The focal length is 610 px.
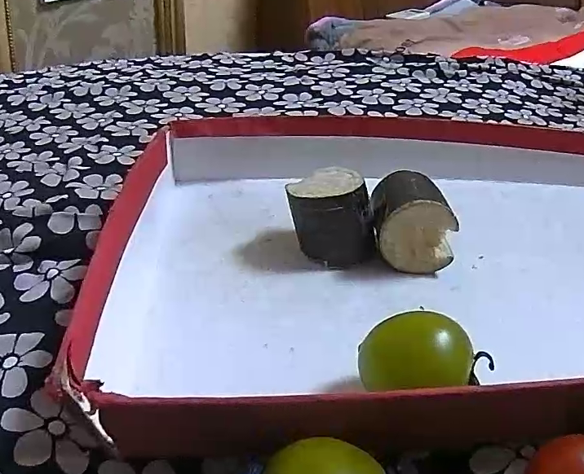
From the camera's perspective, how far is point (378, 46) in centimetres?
112.0

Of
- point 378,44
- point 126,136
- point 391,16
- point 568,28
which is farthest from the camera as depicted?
point 568,28

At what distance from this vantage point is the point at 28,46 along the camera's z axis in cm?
89.9

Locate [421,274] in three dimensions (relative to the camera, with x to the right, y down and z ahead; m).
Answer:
(0.055, 0.015, 0.259)

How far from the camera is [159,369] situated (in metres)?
0.205

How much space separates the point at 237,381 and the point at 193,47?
1098 mm

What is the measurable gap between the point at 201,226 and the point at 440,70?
390mm

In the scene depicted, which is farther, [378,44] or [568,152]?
[378,44]

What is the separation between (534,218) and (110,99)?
1.177 feet

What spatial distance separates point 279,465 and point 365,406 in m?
0.030

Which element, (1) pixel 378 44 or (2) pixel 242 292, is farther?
(1) pixel 378 44

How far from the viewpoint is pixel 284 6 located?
1229 mm

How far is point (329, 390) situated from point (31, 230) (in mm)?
172

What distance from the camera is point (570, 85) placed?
0.595 metres

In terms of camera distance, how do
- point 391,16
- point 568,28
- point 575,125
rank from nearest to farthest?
1. point 575,125
2. point 391,16
3. point 568,28

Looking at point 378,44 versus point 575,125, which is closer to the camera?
point 575,125

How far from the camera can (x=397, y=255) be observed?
0.253 meters

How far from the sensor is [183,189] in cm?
32.1

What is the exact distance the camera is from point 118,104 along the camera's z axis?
1.590 feet

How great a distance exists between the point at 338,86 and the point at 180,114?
143mm

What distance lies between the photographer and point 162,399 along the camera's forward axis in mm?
149

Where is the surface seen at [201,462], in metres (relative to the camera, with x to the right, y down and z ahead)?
(-0.028, 0.066, 0.172)

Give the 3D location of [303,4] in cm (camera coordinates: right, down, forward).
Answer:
(2.0, -48.2, 119.7)
